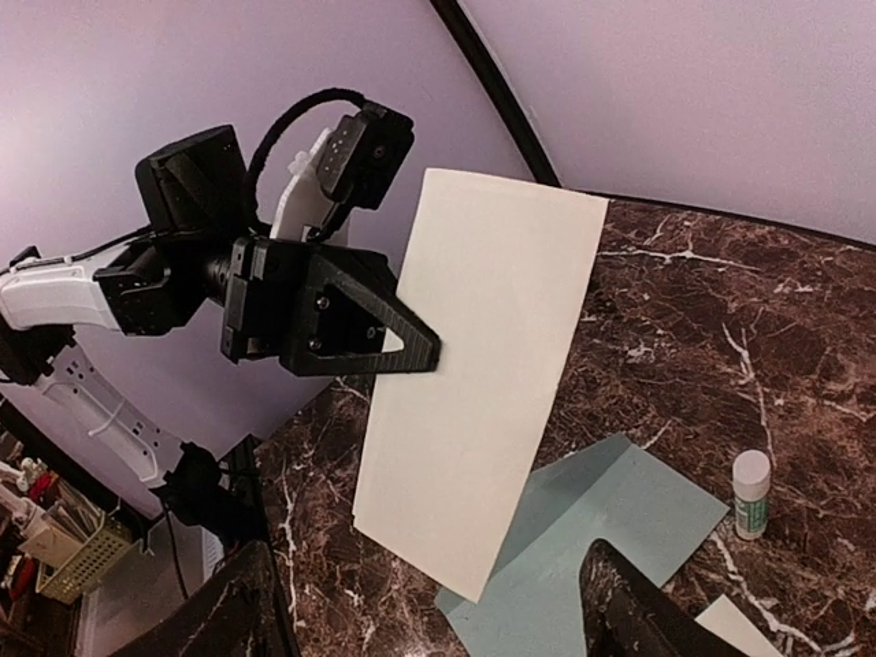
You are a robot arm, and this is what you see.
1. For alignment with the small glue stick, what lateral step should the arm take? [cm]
18.8 right
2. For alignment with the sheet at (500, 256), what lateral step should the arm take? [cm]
2.8 right
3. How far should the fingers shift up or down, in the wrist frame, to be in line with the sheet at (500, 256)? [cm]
3.6 up
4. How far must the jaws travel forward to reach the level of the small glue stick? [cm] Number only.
10.2
